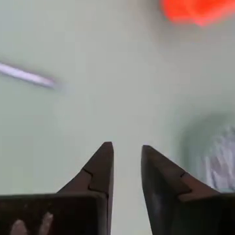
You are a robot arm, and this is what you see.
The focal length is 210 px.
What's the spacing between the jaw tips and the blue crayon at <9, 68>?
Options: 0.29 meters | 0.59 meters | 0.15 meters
0.15 meters

